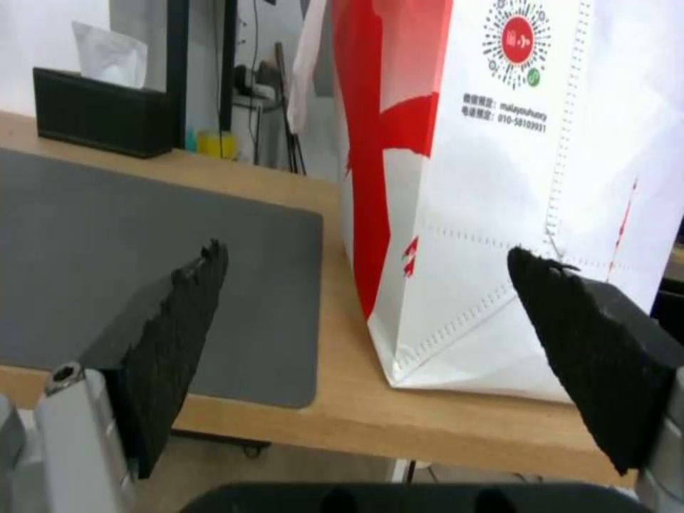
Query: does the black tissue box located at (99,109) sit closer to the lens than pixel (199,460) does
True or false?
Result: True
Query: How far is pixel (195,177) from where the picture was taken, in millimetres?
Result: 637 mm
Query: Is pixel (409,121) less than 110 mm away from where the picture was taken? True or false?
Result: False
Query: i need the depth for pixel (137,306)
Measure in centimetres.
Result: 8.5 cm
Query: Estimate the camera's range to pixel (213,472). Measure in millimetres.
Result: 1102 mm
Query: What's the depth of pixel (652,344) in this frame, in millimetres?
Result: 75 mm
